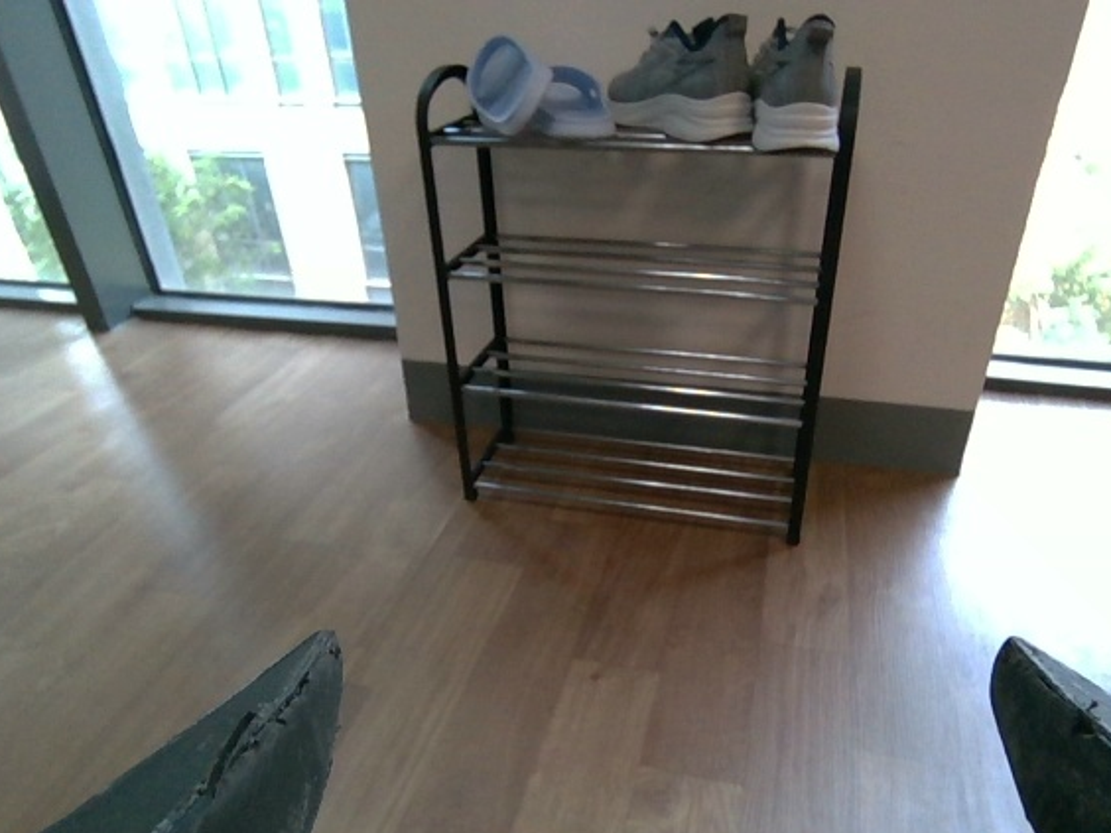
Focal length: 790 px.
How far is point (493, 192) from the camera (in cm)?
116.8
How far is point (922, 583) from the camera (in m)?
1.04
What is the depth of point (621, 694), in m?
0.90
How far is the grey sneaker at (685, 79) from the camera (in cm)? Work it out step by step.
Actual span ~ 15.3 cm
Edges: (610, 85), (747, 75)
Span in the image = sqrt((747 - 610)**2 + (85 - 75)**2) = 137 px
Distance = focal length * actual span / span in the image = 790 * 15.3 / 137 = 88.2 cm
